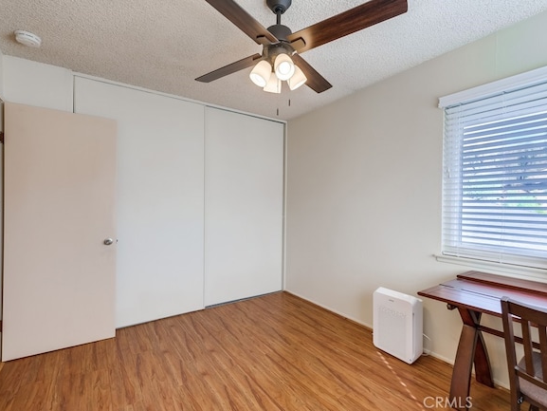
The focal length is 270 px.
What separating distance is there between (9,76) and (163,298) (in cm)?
252

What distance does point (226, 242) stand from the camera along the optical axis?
3.58m

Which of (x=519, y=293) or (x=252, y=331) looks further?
(x=252, y=331)

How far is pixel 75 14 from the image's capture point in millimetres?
1795

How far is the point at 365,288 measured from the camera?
292 centimetres

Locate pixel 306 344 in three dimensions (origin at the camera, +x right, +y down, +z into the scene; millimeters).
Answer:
(314, 1321, 2563)

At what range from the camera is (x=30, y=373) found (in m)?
2.07

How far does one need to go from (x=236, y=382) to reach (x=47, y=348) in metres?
1.75

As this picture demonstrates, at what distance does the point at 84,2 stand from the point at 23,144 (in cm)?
132

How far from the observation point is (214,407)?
1.76 meters

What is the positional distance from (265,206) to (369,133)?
1.74 meters

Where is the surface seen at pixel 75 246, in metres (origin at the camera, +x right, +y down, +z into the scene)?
(-1.82, 0.37, 2.44)

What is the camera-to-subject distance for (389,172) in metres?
2.70

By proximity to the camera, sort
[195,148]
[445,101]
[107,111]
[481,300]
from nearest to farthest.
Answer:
[481,300] → [445,101] → [107,111] → [195,148]

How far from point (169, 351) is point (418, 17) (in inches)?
129

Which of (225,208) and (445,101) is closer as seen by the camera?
(445,101)

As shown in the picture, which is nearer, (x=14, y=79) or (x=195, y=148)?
(x=14, y=79)

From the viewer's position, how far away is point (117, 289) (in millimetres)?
2787

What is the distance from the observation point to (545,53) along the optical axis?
1808 mm

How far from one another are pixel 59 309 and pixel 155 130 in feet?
6.46

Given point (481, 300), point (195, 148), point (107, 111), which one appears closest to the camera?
point (481, 300)

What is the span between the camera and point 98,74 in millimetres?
2619

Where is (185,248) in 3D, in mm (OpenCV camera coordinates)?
(-1057, 510, 3191)
